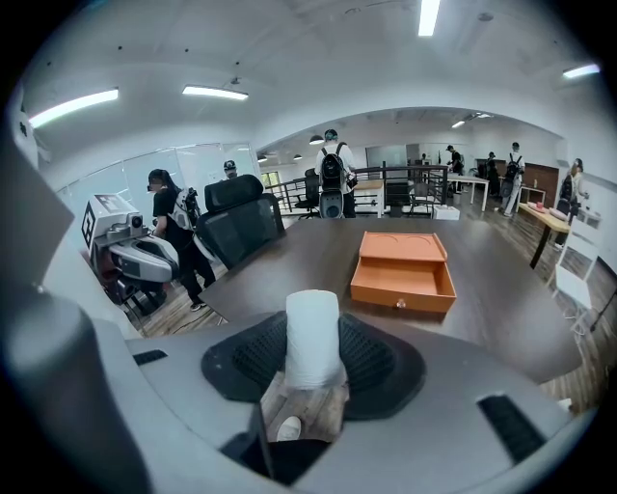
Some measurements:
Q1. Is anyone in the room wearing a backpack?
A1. Yes, some of the people in the room are wearing backpacks.

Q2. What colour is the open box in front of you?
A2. The open box is orange.

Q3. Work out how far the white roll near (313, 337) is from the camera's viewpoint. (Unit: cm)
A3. Approximately 10.0 centimetres.

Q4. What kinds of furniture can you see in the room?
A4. Tables and chairs

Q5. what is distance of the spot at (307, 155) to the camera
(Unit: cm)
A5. Approximately 445.3 centimetres.

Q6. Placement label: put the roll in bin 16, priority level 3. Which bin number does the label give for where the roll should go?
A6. Bin 16

